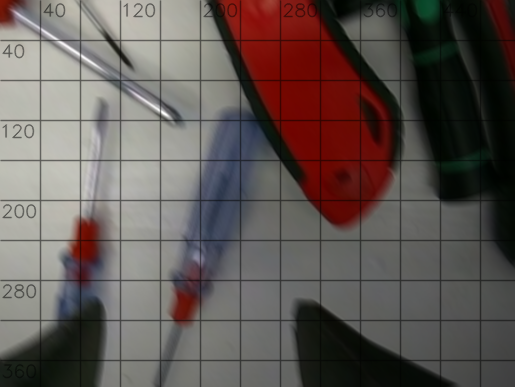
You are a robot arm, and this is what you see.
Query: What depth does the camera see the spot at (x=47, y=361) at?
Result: ~9.4cm
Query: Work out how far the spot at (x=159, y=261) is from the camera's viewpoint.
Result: ~20.3cm
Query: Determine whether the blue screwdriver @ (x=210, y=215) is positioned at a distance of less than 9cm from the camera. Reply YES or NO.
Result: NO
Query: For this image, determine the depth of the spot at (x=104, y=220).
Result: ~20.0cm
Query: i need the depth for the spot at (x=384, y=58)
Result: ~17.8cm
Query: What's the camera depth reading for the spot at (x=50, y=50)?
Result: ~18.4cm
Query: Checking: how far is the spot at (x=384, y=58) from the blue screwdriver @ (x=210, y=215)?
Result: ~7.8cm
